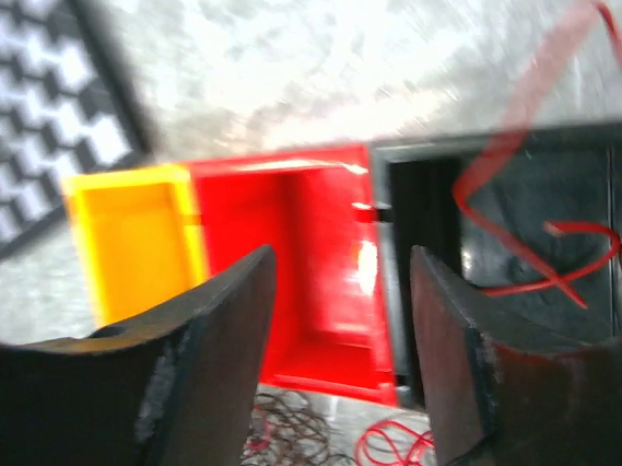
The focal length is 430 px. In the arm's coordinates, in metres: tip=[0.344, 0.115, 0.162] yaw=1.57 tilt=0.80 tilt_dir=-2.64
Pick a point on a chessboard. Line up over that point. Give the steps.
Chessboard: pixel (67, 118)
Going straight down, the gripper lands at: (448, 193)
Offset right in the image ≈ -0.345 m
Offset up in the image ≈ 0.047 m
Image right, in the arm's axes = (cos(yaw), sin(yaw)) = (cos(1.57), sin(1.57)) = (0.001, 1.000)
Image up, in the arm's axes = (-sin(yaw), cos(yaw)) = (-1.000, 0.001)
Move = offset right * image right + offset up * image up = -0.345 * (0.001, 1.000) + 0.047 * (-1.000, 0.001) = (-0.047, -0.345) m
New position = tip + move = (0.344, 0.115) + (-0.047, -0.345) = (0.297, -0.230) m
Distance to move = sqrt((-0.047)^2 + (-0.345)^2) = 0.348 m
Lined up already (within 0.02 m)? 0.348 >= 0.02, so no
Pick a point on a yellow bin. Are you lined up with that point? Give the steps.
Yellow bin: pixel (135, 219)
Going straight down, the gripper lands at: (448, 193)
Offset right in the image ≈ -0.248 m
Offset up in the image ≈ -0.034 m
Image right, in the arm's axes = (cos(yaw), sin(yaw)) = (cos(1.57), sin(1.57)) = (0.001, 1.000)
Image up, in the arm's axes = (-sin(yaw), cos(yaw)) = (-1.000, 0.001)
Move = offset right * image right + offset up * image up = -0.248 * (0.001, 1.000) + (-0.034) * (-1.000, 0.001) = (0.034, -0.248) m
New position = tip + move = (0.344, 0.115) + (0.034, -0.248) = (0.378, -0.133) m
Distance to move = sqrt(0.034^2 + (-0.248)^2) = 0.250 m
Lined up (within 0.02 m)? 0.250 >= 0.02, so no
